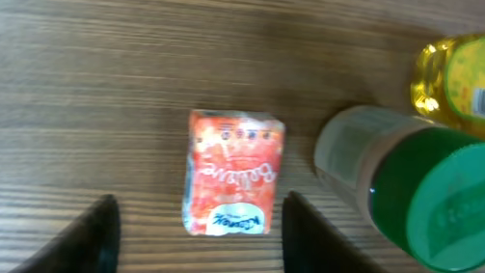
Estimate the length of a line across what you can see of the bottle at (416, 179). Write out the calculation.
True span ≈ 6.1 cm
Opposite edges: (395, 243), (435, 124)
Span in pixels = √((435 - 395)² + (243 - 124)²) = 126 px
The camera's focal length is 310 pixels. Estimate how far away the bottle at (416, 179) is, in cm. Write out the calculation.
Depth = focal length · true span / span in pixels = 310 · 6.1 / 126 = 15.0 cm
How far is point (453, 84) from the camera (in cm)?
19.0
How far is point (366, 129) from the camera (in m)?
0.177
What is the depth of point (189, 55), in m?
0.192
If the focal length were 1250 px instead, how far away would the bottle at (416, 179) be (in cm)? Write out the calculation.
Depth = focal length · true span / span in pixels = 1250 · 6.1 / 126 = 60.5 cm
